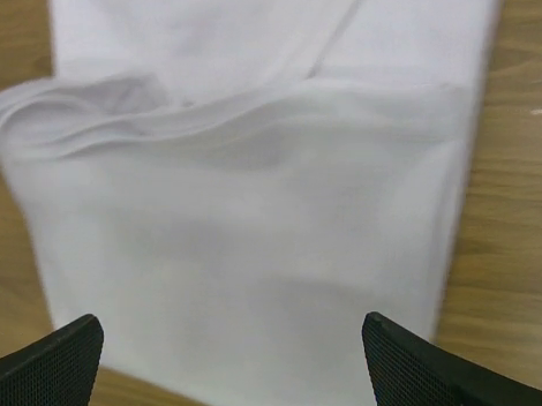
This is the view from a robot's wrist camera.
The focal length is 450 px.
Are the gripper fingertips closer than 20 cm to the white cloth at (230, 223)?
yes
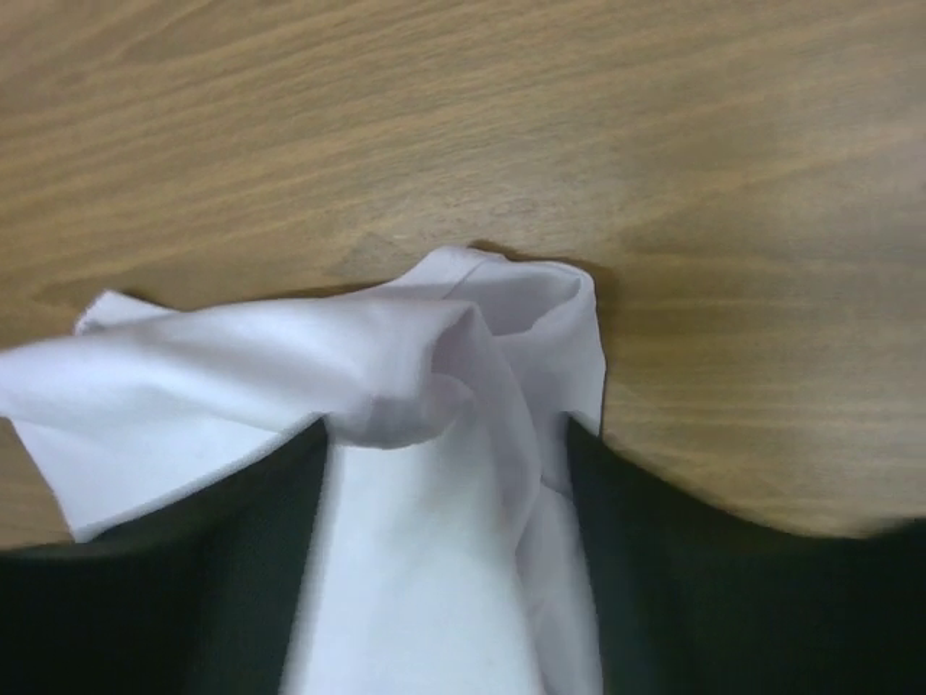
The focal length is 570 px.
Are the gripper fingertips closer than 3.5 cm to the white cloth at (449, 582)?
no
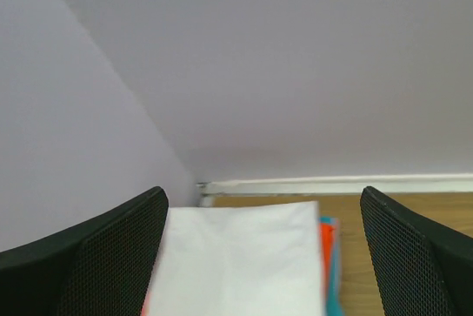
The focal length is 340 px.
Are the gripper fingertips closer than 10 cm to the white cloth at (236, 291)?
no
